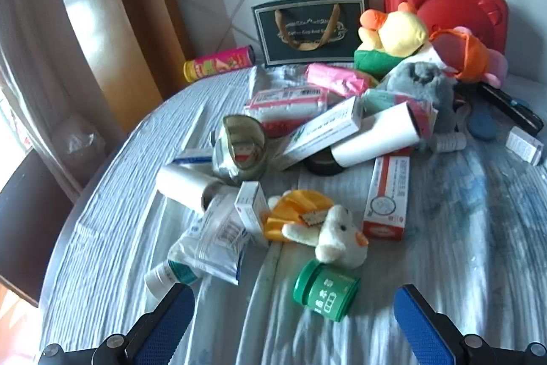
1. If the photo were read like a map with north at the top, which of the green jar at (324,288) or the white roll at (388,131) would be further north?
[1] the white roll
[2] the green jar
[1]
2. Relative to the white roll at (388,131), is the camera's pointing error a leftward one?
[1] yes
[2] no
[1]
